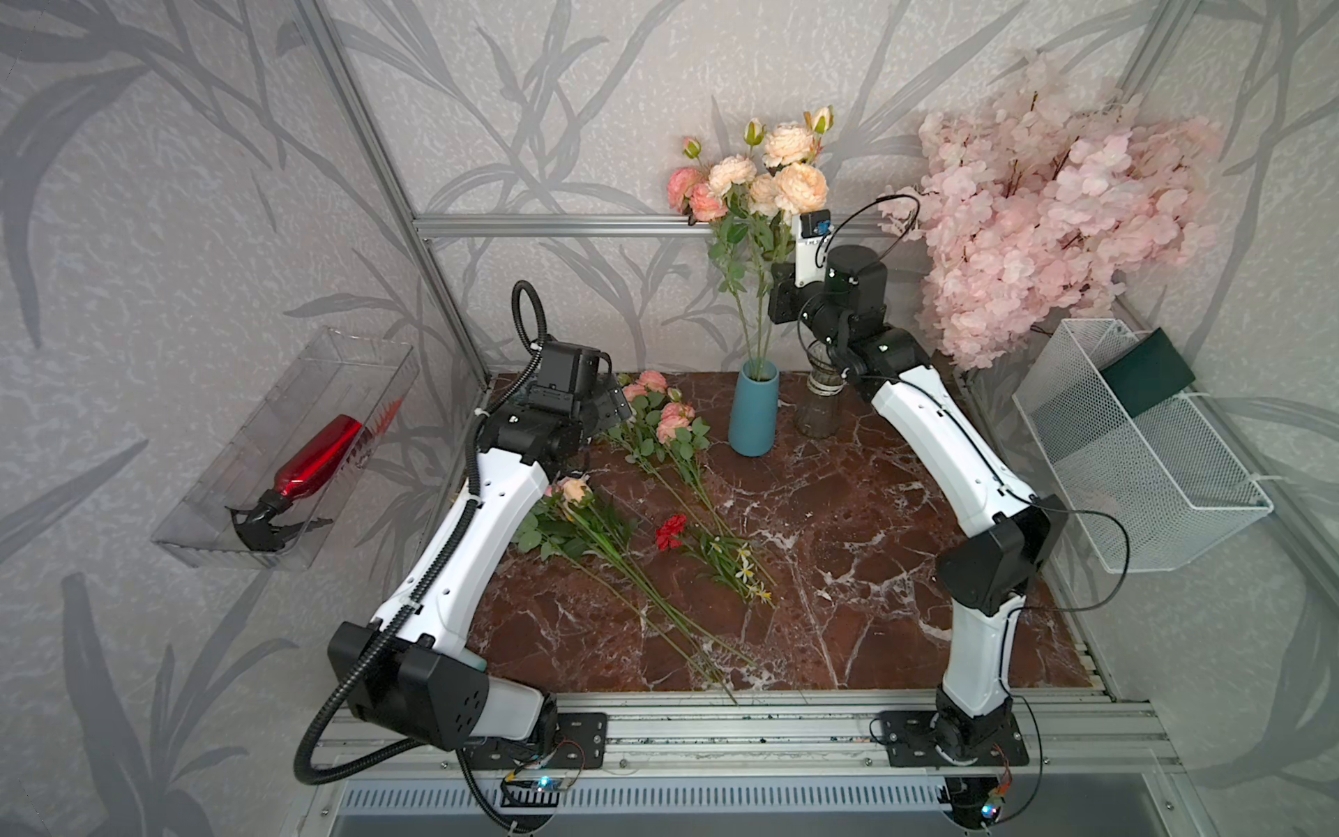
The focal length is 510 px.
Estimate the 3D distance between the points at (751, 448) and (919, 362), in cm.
53.9
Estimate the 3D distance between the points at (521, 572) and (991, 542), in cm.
76.2
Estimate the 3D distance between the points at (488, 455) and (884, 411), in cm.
42.3
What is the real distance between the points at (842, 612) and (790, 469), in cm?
29.8
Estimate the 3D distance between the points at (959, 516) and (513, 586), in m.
0.736
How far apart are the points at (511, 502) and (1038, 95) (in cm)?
92.1
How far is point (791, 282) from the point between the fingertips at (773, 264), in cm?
10.6
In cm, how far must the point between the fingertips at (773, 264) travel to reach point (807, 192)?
13.4
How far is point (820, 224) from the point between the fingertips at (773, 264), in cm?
13.9
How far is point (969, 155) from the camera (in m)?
0.723
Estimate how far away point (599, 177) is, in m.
0.914
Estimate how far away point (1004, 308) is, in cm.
74.7
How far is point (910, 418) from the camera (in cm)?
55.0
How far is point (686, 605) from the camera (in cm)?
88.5
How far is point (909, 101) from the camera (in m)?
0.831
